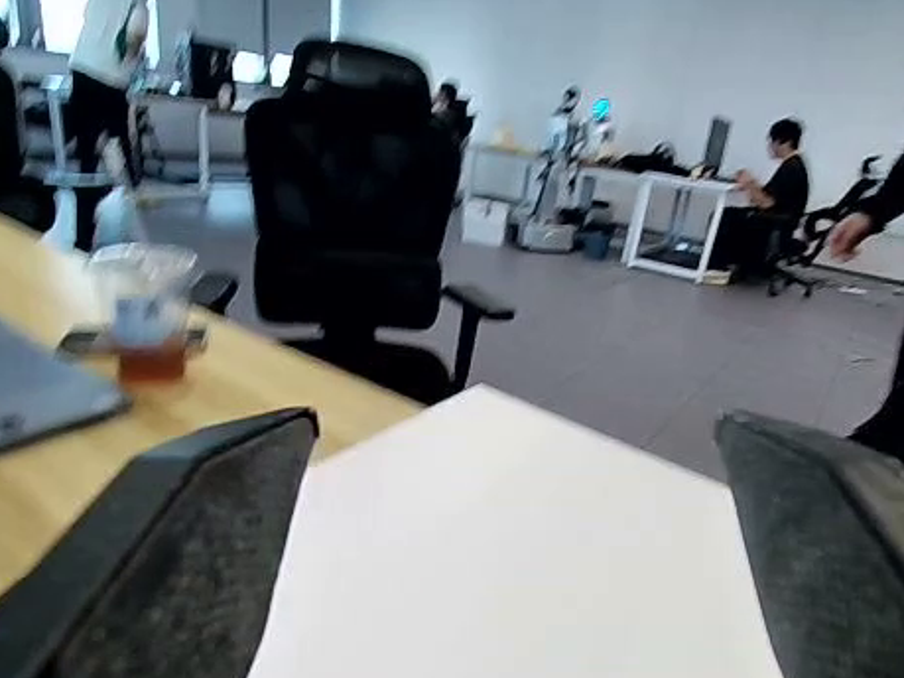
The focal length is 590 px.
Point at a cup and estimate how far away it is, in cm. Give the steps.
Pixel: (142, 276)
Opposite edges: (142, 245), (142, 379)
Size in the image = 379 − 245 = 134 px
Actual size ≈ 13.2 cm
Depth = focal length × actual size ÷ size in the image = 590 × 13.2 ÷ 134 = 58.1 cm
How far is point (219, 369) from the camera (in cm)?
63.6
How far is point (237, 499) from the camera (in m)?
0.073
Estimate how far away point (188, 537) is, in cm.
6.3
